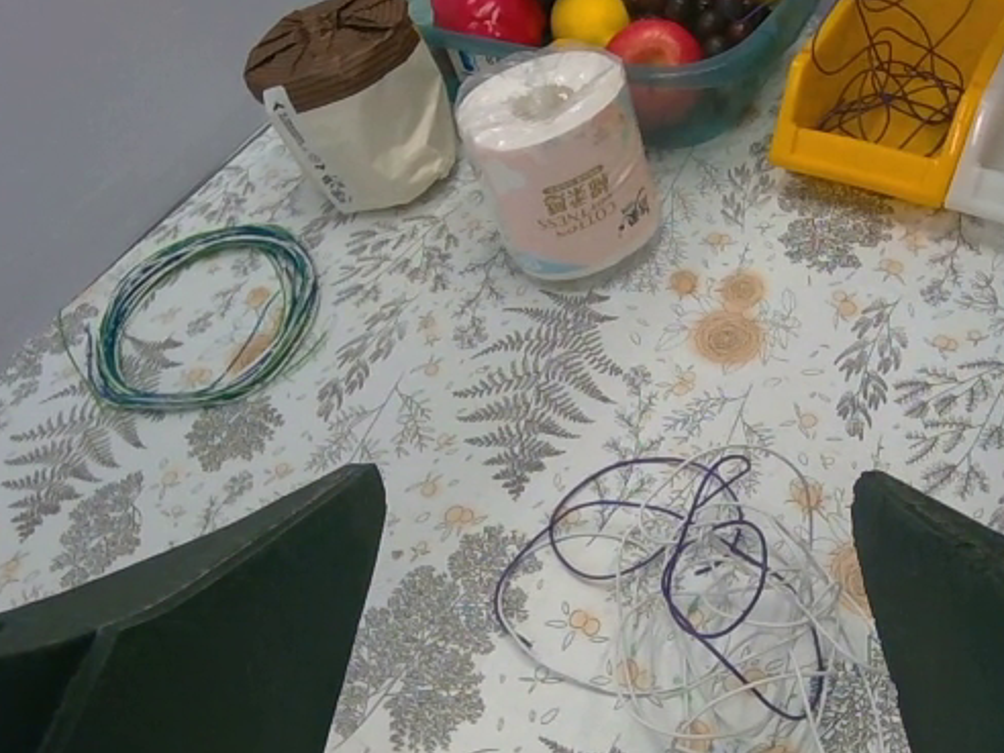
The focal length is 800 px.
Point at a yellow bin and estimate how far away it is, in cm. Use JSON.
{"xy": [894, 156], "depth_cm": 51.6}
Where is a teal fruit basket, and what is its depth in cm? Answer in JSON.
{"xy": [709, 94], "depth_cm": 56.4}
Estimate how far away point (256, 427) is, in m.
0.503
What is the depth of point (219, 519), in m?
0.464
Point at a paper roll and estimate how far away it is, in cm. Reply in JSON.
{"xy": [545, 125], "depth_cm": 46.4}
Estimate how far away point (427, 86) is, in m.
0.573
